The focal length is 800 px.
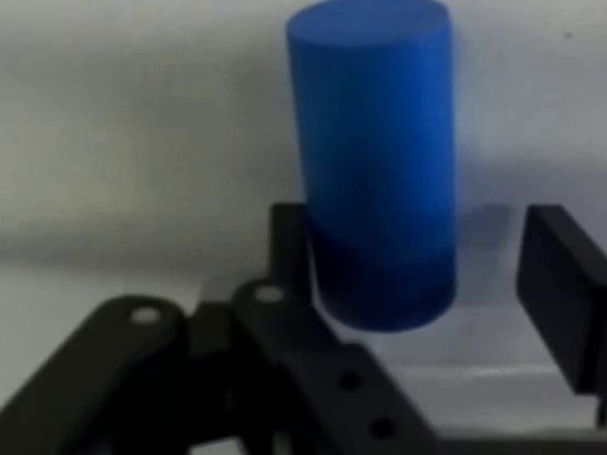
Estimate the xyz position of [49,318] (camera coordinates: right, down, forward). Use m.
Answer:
(-0.061, 0.022, 0.191)

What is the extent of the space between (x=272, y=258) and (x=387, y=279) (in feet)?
0.074

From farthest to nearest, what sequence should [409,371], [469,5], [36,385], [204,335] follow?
[409,371], [469,5], [204,335], [36,385]

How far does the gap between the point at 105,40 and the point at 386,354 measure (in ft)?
0.329

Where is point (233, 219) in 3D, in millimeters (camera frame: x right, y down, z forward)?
(-16, -2, 177)

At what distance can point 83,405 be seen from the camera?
99mm

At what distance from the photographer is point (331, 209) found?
0.145m

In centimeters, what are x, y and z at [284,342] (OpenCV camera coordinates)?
(-0.3, 1.6, 11.2)

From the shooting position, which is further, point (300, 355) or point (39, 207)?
point (39, 207)

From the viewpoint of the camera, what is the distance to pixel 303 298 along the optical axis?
127mm

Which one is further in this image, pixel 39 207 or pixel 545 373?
pixel 545 373

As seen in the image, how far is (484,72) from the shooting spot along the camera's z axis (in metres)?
0.160

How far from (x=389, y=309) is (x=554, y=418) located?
8.2cm

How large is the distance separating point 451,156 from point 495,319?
0.060m

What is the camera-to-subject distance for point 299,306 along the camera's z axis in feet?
0.406

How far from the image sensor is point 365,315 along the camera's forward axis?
0.154 m

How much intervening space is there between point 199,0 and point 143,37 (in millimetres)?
14

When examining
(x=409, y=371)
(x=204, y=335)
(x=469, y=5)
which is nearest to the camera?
(x=204, y=335)

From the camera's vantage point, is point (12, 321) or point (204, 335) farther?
point (12, 321)

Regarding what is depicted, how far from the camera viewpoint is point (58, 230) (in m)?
0.178

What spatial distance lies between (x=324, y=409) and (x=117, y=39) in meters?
0.093

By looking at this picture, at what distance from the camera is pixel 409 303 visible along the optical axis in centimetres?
15.3

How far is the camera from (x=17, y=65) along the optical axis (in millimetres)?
157
